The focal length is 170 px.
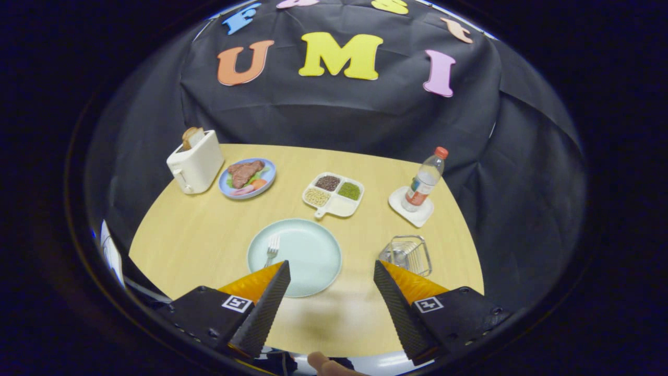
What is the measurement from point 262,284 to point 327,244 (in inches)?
11.19

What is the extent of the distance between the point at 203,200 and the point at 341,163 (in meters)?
0.531

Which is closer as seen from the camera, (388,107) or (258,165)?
(258,165)

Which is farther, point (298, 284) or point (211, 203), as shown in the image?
point (211, 203)

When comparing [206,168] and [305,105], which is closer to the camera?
[206,168]

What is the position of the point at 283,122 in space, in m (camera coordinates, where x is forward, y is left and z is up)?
(0.699, 0.263, 0.375)

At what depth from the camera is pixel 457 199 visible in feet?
2.897

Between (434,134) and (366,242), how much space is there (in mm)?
695

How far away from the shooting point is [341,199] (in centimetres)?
47.9

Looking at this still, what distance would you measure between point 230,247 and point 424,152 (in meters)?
0.925

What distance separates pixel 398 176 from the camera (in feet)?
2.002

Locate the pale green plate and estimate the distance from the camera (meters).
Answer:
(313, 251), 0.352 meters

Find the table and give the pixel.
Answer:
(177, 245)

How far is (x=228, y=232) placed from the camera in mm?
357

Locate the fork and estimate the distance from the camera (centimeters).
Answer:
[271, 249], 33.9 centimeters

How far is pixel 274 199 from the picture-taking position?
0.465m

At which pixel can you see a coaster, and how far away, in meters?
[412,207], 0.455 meters

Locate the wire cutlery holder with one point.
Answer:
(407, 254)

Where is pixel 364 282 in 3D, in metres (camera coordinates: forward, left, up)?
(0.308, -0.054, -0.222)

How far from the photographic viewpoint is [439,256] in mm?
351

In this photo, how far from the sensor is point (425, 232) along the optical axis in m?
0.413

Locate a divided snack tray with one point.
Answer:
[334, 194]

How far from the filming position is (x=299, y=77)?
0.539 metres
